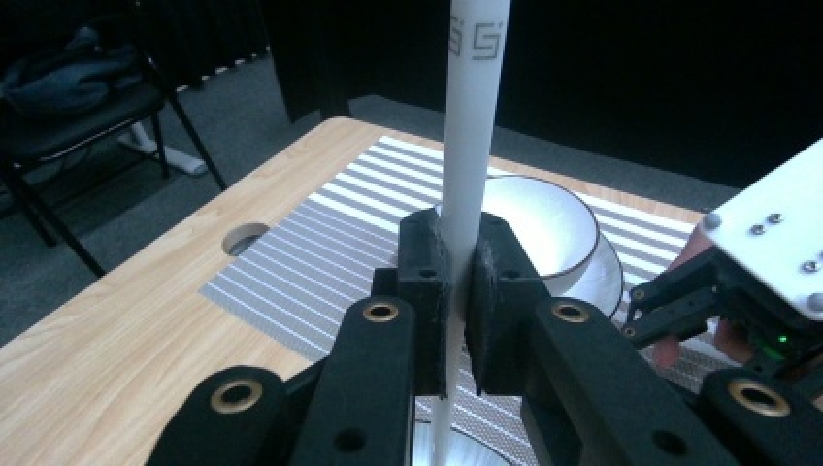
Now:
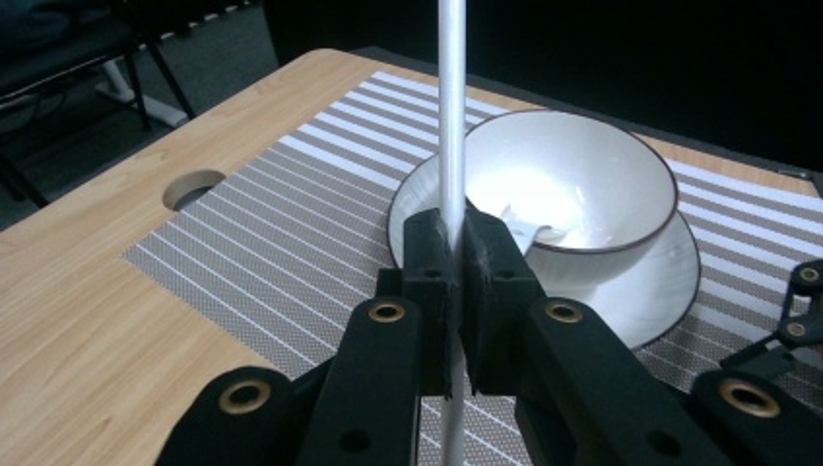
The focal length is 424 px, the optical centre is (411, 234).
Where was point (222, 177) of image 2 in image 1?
[266, 228]
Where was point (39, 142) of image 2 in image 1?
[68, 192]
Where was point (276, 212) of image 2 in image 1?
[312, 255]
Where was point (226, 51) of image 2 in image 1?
[236, 101]
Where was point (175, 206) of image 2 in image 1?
[230, 252]
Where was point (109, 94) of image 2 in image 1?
[131, 145]
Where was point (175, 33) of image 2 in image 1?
[189, 86]
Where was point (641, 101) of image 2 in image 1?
[619, 139]
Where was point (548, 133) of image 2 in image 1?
[513, 192]
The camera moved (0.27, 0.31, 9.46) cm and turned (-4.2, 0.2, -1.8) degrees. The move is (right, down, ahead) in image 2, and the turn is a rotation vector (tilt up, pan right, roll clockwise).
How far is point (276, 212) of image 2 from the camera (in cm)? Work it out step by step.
Same point in image 1: (312, 255)
Lens distortion: small
Without the rotation = (312, 255) rotated by (4.2, -0.2, 1.8) degrees = (310, 221)
Parallax in x = 310 − 276 = 34 px
Pixels from centre = 310 − 411 = -101 px
Depth = (focal length × move right − pixels from centre × move ahead) ÷ parallax = (424 × 0.27 − (-101) × 9.46) ÷ 34 = (114.48 − (-955.46)) ÷ 34 = 1069.94 ÷ 34 = 31.5 cm
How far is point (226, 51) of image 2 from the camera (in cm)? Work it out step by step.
Same point in image 1: (236, 101)
Lens distortion: small
Without the rotation = (236, 101) rotated by (4.2, -0.2, 1.8) degrees = (234, 60)
Parallax in y = 60 − 51 = 9 px, too small to triangulate
Depth ≈ 186.3 cm
